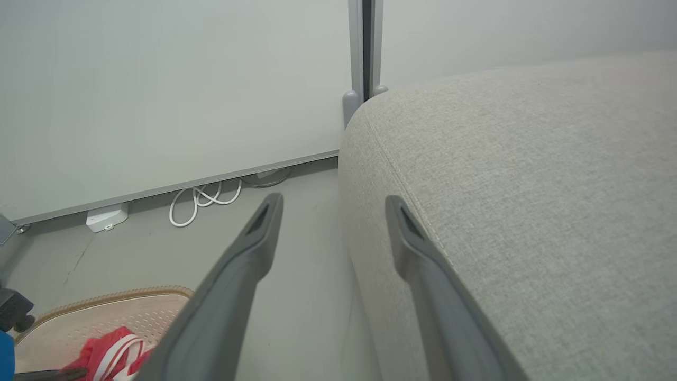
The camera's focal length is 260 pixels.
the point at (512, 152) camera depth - 8.3 inches.
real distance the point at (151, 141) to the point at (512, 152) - 27.1 inches.
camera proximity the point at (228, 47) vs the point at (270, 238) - The point at (270, 238).
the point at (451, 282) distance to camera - 2.7 inches.
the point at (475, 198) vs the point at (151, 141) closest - The point at (475, 198).
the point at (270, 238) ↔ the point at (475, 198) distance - 6.4 inches.
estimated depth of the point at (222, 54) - 20.0 inches.
